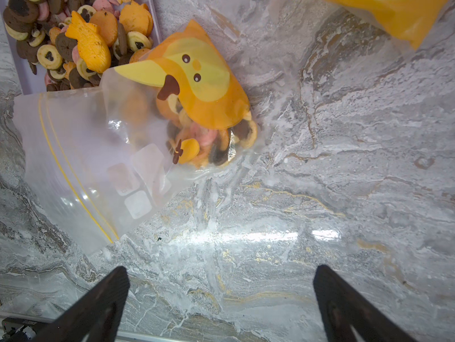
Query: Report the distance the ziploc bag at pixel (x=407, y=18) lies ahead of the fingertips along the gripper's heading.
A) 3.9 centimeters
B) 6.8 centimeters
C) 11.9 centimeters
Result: C)
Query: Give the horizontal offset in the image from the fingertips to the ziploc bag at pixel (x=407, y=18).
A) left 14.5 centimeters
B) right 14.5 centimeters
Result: B)
